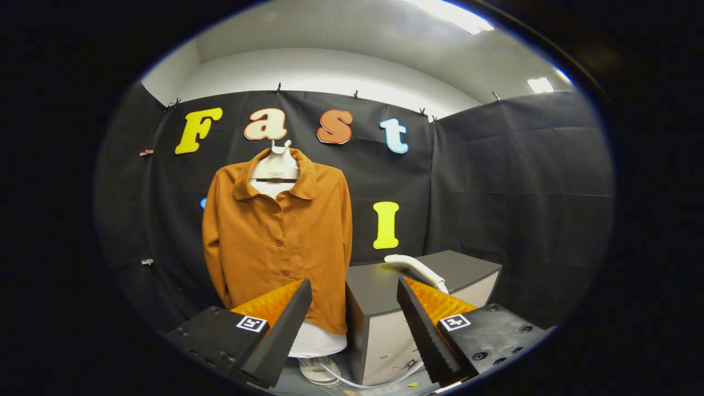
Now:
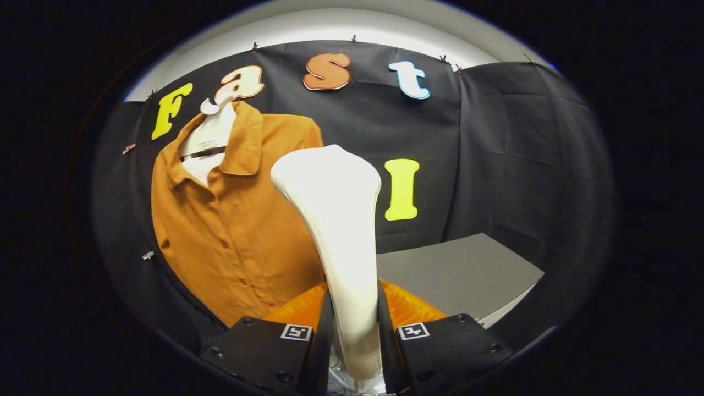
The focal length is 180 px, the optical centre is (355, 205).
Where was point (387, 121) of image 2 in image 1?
[375, 171]
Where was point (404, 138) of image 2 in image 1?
[387, 184]
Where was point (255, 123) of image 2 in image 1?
[310, 168]
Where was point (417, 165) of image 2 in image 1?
[397, 206]
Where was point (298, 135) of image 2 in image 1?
[336, 179]
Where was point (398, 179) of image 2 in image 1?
[383, 217]
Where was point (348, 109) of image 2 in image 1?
[348, 161]
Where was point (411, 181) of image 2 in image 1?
[393, 219]
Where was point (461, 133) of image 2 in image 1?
[431, 179]
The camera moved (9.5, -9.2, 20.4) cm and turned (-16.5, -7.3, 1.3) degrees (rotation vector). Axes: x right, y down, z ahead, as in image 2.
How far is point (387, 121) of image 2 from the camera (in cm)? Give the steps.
Same point in image 1: (375, 171)
Lens distortion: too large to triangulate
Estimated depth ≈ 69.8 cm
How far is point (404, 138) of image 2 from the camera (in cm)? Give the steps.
Same point in image 1: (387, 184)
Lens distortion: too large to triangulate
Estimated depth ≈ 74.4 cm
